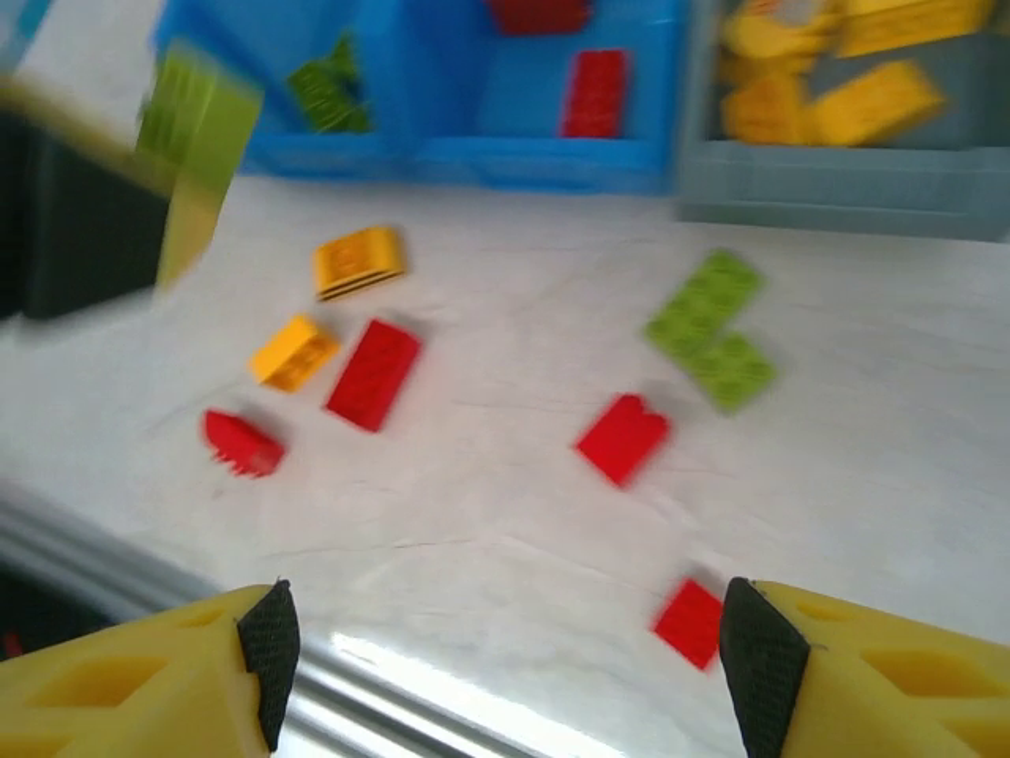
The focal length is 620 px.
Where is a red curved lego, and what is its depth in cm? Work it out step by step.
Position in the image: (254, 454)
Edge pixels: (204, 423), (274, 469)
Apparent size = √((274 - 204)² + (469 - 423)²) = 84 px
True size ≈ 5.1 cm
Depth = focal length · true size / apparent size = 620 · 5.1 / 84 = 37.6 cm
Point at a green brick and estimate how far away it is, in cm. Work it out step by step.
Position in the image: (723, 285)
Edge pixels: (659, 350), (746, 263)
Apparent size = √((746 - 659)² + (350 - 263)²) = 123 px
True size ≈ 6.6 cm
Depth = focal length · true size / apparent size = 620 · 6.6 / 123 = 33.3 cm
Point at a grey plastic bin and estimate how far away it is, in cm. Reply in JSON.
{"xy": [938, 182], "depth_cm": 27.0}
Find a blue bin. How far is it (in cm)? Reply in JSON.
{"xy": [464, 98], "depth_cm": 39.1}
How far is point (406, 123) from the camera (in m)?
0.343
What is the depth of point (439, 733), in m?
0.329
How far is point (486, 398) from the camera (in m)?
0.367
